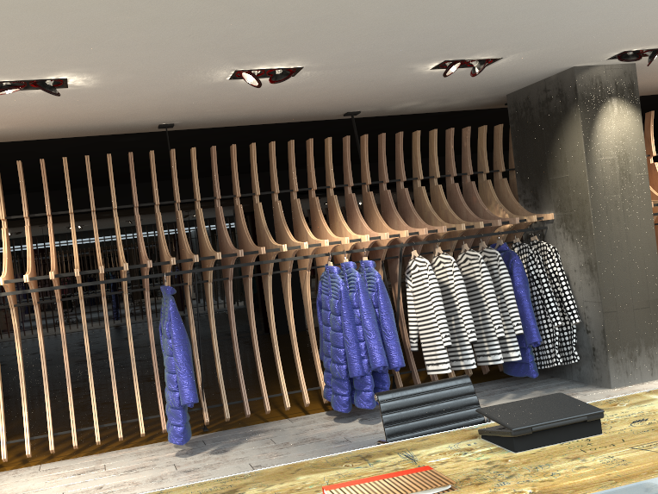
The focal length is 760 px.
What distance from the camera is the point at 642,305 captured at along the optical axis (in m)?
6.69

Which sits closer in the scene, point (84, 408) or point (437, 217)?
point (437, 217)

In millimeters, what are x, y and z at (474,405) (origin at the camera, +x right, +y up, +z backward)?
(653, -709, -3424)

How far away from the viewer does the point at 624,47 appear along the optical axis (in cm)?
604

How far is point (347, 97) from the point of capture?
6.75m

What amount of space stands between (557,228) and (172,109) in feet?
11.8

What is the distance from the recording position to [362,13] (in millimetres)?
4263

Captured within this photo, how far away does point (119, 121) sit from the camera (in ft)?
21.5

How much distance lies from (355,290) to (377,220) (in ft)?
3.64

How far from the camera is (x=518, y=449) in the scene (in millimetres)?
2594

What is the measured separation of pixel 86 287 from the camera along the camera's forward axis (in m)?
13.0

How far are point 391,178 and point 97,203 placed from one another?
17.5ft

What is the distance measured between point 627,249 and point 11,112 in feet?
17.0

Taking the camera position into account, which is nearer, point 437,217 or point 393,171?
point 437,217

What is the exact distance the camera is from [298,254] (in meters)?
7.26

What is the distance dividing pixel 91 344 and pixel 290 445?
26.4ft

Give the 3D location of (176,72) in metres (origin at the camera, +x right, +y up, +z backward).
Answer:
(-1.02, 1.17, -5.11)

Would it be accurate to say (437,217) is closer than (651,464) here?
No

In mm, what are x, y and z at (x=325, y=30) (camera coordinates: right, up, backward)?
(-18, 1280, -4521)

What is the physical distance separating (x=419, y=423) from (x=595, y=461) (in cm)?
100

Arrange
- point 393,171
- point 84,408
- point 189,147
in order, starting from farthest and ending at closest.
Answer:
point 393,171 → point 189,147 → point 84,408

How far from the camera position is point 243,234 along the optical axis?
6882 millimetres

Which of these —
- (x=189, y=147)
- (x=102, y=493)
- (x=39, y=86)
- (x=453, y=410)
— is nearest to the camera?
(x=453, y=410)
